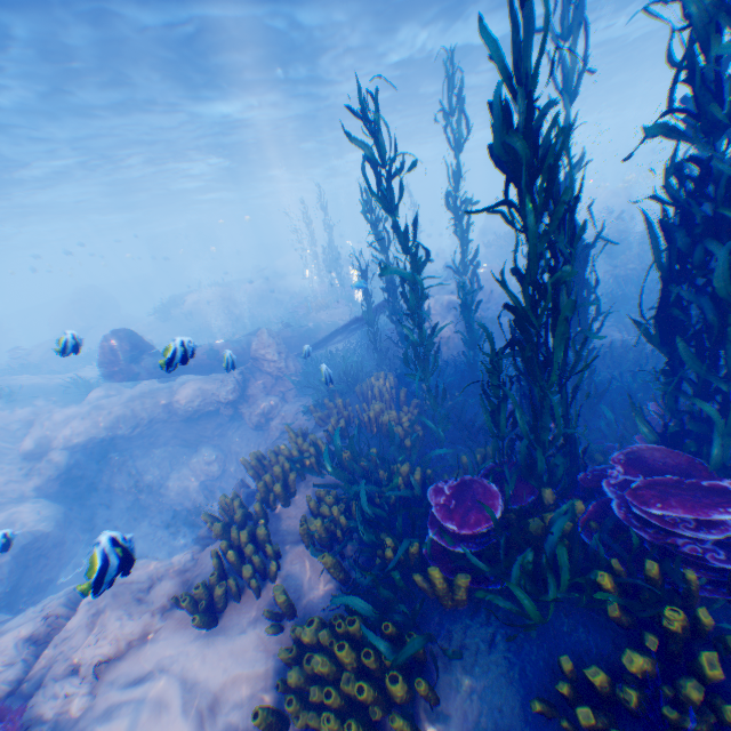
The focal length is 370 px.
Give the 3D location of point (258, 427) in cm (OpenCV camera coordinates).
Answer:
(-397, 231, 1358)

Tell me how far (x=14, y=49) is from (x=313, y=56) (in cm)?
1080

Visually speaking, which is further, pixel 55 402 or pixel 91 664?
pixel 55 402

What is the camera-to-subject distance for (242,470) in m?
13.9

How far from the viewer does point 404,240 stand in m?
6.03

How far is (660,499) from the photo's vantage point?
3674 millimetres

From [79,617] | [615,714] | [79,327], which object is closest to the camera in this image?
[615,714]

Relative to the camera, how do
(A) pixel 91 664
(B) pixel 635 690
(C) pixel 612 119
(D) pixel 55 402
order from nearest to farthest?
(B) pixel 635 690 < (A) pixel 91 664 < (D) pixel 55 402 < (C) pixel 612 119

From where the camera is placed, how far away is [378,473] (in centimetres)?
655

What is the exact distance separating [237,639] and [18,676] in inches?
142

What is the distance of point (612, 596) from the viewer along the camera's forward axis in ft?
10.9

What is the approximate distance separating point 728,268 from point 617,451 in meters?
2.43

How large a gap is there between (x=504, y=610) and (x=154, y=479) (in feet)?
50.3

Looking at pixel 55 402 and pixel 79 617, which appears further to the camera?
pixel 55 402

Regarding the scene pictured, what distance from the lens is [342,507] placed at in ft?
19.5

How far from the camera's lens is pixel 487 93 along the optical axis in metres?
27.9

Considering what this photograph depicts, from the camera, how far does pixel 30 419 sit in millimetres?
15609

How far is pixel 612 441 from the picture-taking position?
6699 mm

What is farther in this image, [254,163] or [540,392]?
[254,163]

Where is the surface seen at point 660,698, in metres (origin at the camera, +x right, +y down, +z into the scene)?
(2.39, 2.70, 2.96)

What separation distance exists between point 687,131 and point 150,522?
19175 mm

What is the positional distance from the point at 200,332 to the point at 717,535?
2795 cm

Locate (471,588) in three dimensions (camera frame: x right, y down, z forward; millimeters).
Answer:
(1279, 2704, 4426)
